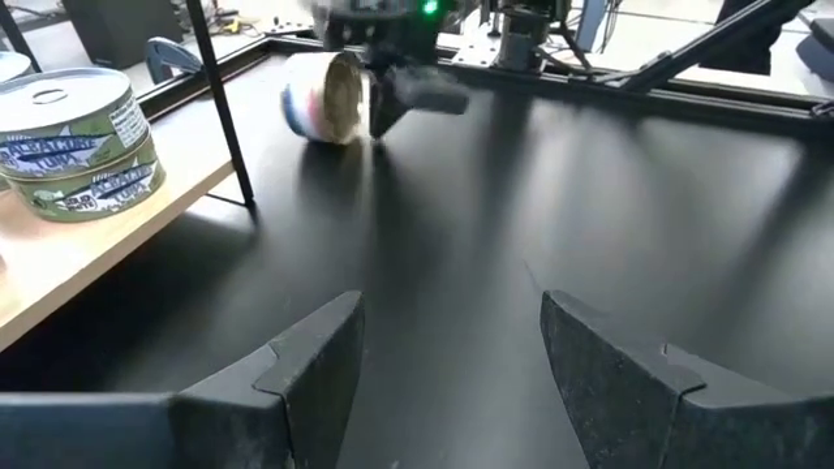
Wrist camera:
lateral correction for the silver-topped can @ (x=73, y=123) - left by 20.3 centimeters
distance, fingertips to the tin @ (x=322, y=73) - 32.4 centimeters
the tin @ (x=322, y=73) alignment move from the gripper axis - left by 9.8 centimeters / up by 6.6 centimeters
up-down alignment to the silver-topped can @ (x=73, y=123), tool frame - up by 3.7 centimeters
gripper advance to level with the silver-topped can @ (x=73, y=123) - 14.2 centimeters
